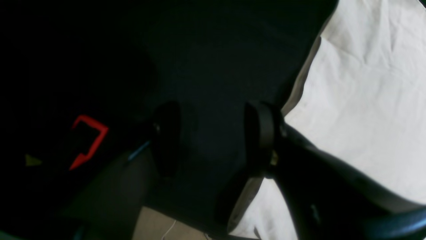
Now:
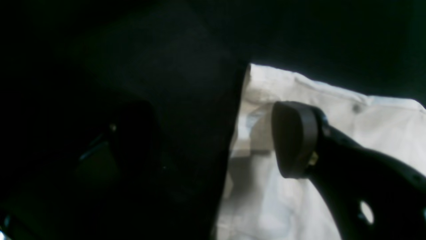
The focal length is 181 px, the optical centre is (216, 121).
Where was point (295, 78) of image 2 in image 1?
out of view
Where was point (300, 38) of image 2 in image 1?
out of view
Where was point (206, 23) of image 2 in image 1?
out of view
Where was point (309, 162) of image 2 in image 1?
on the gripper
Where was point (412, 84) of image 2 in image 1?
out of view
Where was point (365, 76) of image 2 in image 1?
out of view
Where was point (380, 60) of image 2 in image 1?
out of view
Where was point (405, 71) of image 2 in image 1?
out of view
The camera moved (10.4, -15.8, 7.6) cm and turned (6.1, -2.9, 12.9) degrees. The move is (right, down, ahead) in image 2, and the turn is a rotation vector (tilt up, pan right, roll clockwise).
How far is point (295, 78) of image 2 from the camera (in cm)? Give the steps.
In image 1: out of view, so can't triangulate
Estimated depth ≈ 11.6 cm
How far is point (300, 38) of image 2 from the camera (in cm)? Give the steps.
In image 1: out of view, so can't triangulate
Estimated depth ≈ 12.2 cm
